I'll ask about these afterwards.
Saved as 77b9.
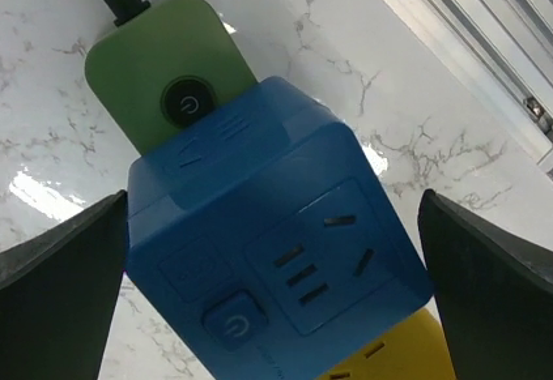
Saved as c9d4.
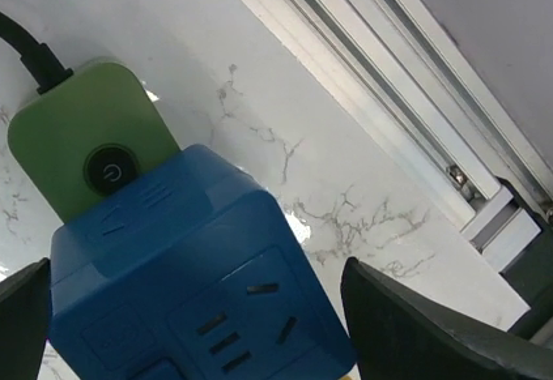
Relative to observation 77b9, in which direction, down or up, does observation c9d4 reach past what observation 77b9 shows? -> Up.
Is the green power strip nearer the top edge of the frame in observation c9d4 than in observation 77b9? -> No.
